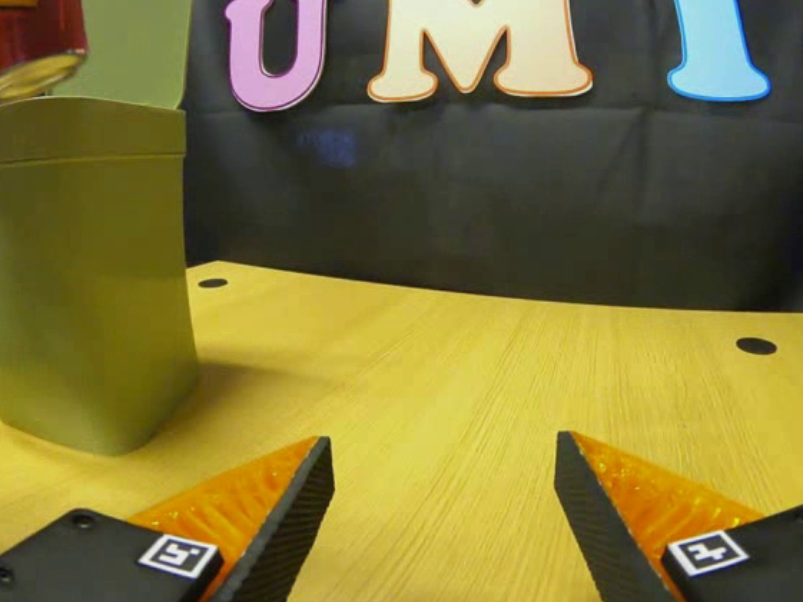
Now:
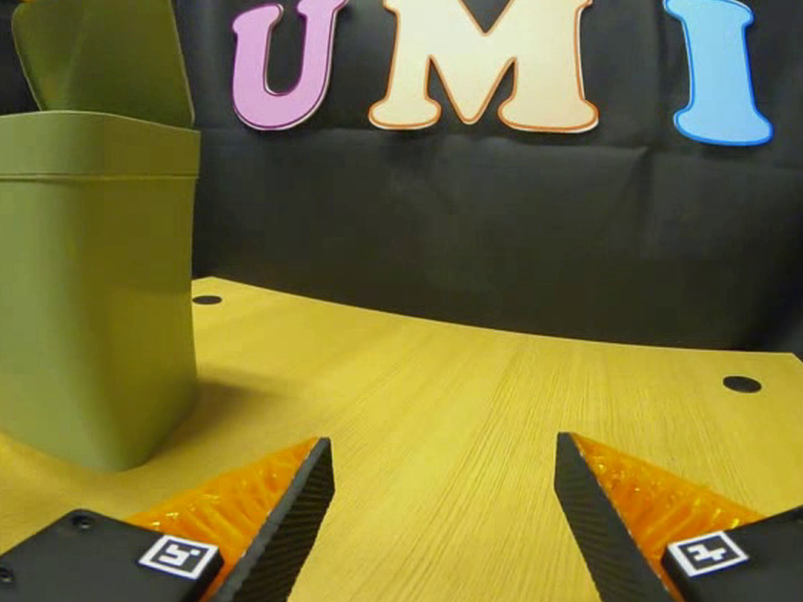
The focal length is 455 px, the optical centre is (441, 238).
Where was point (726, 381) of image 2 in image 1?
[740, 342]
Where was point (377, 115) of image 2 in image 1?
[375, 89]
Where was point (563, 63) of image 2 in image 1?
[554, 29]
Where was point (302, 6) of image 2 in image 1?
out of view
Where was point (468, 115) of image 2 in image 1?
[465, 84]
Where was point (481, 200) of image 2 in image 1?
[483, 168]
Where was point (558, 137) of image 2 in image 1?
[555, 102]
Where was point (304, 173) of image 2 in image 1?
[304, 151]
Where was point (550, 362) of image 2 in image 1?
[559, 325]
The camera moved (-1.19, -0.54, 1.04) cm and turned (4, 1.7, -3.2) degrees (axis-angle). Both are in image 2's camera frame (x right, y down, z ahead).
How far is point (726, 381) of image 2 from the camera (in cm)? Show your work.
Same point in image 1: (740, 342)
Lens distortion: too large to triangulate
Estimated depth ≈ 50.4 cm
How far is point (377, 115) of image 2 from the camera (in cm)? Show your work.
Same point in image 1: (375, 89)
Lens distortion: too large to triangulate
Estimated depth ≈ 74.3 cm
